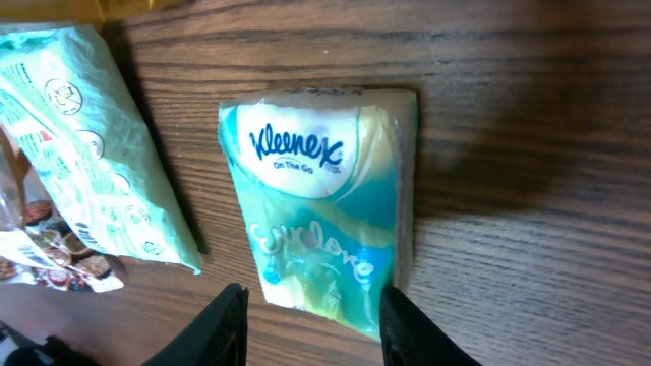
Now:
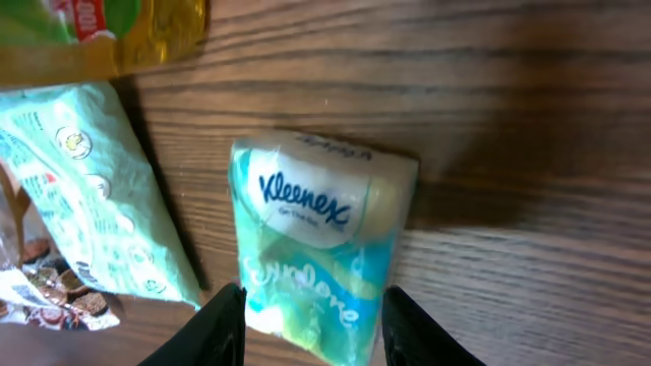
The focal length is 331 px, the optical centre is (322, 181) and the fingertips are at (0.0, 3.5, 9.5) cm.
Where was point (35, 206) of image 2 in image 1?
[33, 167]
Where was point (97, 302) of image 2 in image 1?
[100, 265]
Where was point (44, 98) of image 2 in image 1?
[30, 48]
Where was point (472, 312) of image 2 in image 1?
[473, 279]
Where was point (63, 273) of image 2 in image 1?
[66, 236]
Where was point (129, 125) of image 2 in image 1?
[122, 81]
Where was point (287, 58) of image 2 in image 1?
[283, 3]
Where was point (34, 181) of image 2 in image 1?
[29, 140]
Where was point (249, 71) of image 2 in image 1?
[244, 20]
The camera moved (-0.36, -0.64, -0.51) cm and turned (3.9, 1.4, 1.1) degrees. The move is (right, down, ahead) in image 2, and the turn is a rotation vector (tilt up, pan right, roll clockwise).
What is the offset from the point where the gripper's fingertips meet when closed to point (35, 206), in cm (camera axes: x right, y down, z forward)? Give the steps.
In image 1: (33, 167)
Lens distortion: small, but there's too little parallax to triangulate reliably
Depth by eye: about 20.4 cm
Right of the camera: about -18.0 cm
Down from the camera: about 1.6 cm
From the fingertips = (right, down, depth) - fingertips = (-18.0, 1.6, 20.4) - (0.0, 3.5, 9.5) = (-18.0, -1.9, 10.9) cm
Would the fingertips close on that exact spot? no
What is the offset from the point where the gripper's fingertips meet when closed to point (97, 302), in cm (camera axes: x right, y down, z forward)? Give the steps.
In image 1: (100, 265)
Lens distortion: small, but there's too little parallax to triangulate reliably
Depth by eye: about 21.9 cm
Right of the camera: about -15.1 cm
Down from the camera: about 8.1 cm
From the fingertips = (right, down, depth) - fingertips = (-15.1, 8.1, 21.9) - (0.0, 3.5, 9.5) = (-15.1, 4.6, 12.4) cm
Would the fingertips close on that exact spot? no
